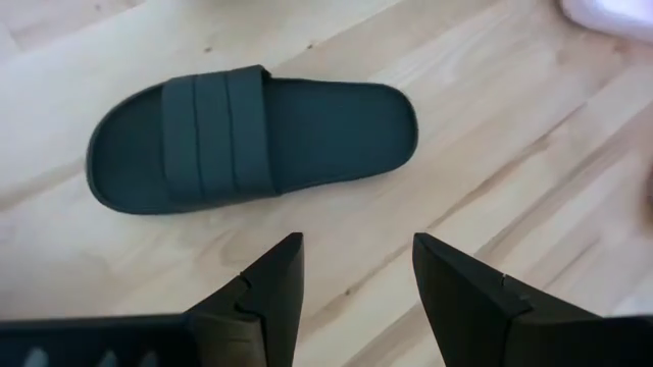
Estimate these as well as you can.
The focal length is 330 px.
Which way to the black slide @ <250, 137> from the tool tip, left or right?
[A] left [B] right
[A]

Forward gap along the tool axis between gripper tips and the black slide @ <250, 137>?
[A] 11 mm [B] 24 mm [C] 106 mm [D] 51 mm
[C]

